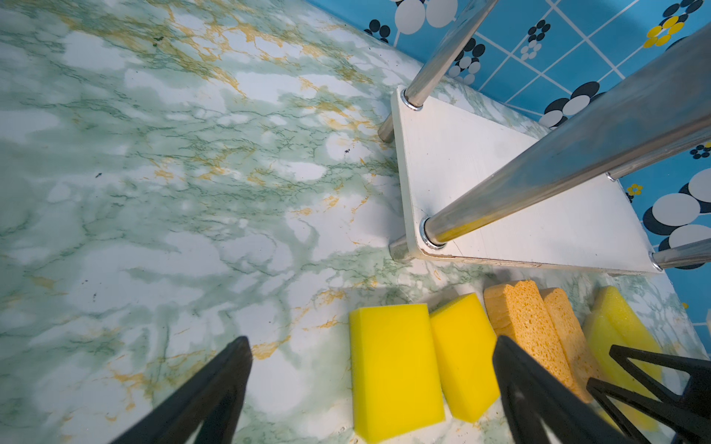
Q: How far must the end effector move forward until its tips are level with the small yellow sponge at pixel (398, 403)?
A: 4.8 centimeters.
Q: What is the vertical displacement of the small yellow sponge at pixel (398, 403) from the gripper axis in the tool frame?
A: Down: 12.9 centimeters.
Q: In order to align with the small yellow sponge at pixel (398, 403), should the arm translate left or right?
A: Right.
